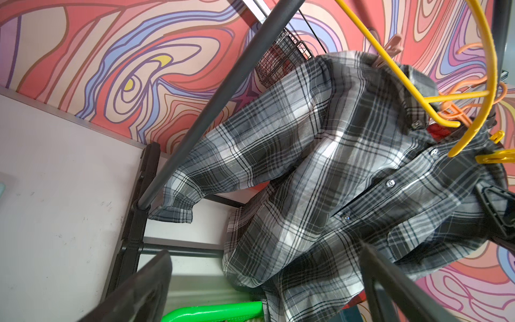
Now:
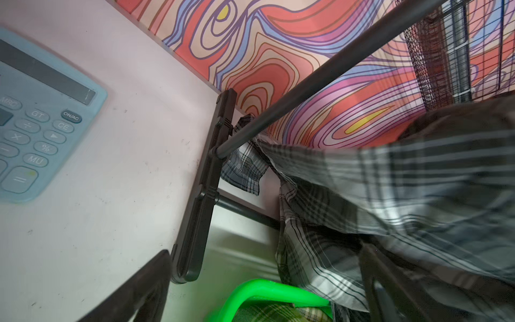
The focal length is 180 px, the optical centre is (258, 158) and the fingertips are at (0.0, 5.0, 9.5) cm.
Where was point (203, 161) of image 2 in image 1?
[126, 217]
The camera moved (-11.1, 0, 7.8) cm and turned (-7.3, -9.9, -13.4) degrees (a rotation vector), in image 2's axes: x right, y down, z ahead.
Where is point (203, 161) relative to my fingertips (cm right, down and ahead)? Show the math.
In image 1: (126, 217)
Lens distortion: small
With the camera's turn undone = (126, 217) rotated by (7.3, 9.9, 13.4) degrees = (165, 163)
Parallax in x = 165 - 203 = -38 px
Pixels from centre = 165 - 258 = -93 px
Depth = (focal length * move right - pixels from centre * move ahead) / parallax = (180 * (-11.1) - (-93) * 7.8) / (-38) = (-1998 - (-725.4)) / (-38) = -1272.6 / (-38) = 33.5 cm
Right of the camera = (x - centre x) * depth / focal length = (203 - 258) * 33.5 / 180 = -10.2 cm
Down from the camera = (y - centre y) * depth / focal length = (161 - 158) * 33.5 / 180 = 0.6 cm
Offset = (right, down, depth) - fingertips = (-10.2, 0.6, 33.5) - (0.0, 5.0, 9.5) = (-10.2, -4.4, 24.0) cm
Between the fingers? no
